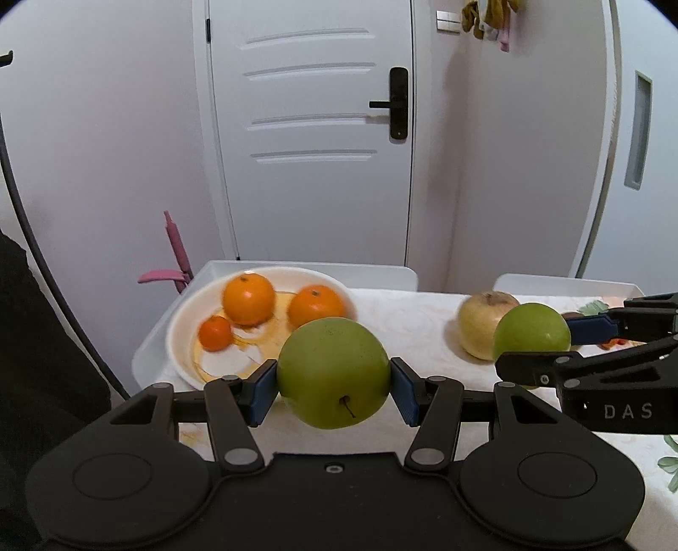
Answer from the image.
Tell me how wide the green apple at [333, 374] is. Answer: It's about 0.048 meters across.
What depth would a depth sensor at the camera report for the white bowl at [198, 307]? Answer: It's 0.343 meters away.
